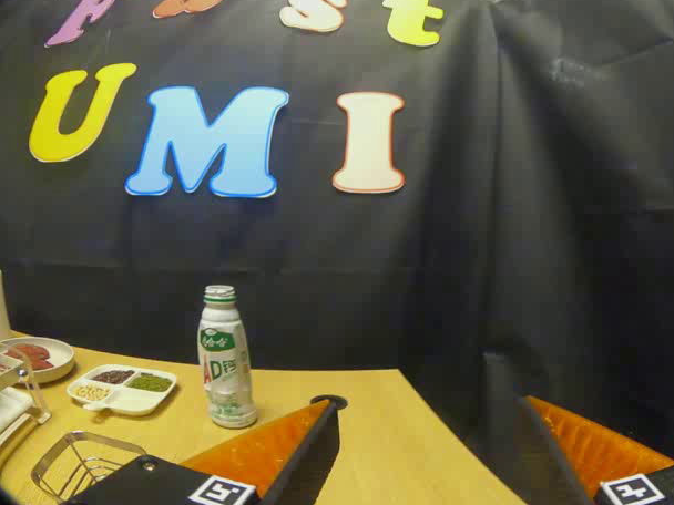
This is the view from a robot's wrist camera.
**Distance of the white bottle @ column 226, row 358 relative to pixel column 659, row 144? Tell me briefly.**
Close to 77.4 cm.

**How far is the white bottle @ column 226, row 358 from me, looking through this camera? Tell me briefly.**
40.4 cm, roughly.

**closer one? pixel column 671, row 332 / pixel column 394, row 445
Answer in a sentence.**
It's pixel column 394, row 445.

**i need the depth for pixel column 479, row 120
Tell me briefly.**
85.2 cm from the camera.

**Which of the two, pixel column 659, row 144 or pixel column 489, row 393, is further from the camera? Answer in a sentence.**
Pixel column 489, row 393, it's more distant.

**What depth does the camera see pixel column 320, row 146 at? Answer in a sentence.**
The camera is 81.7 cm from pixel column 320, row 146.

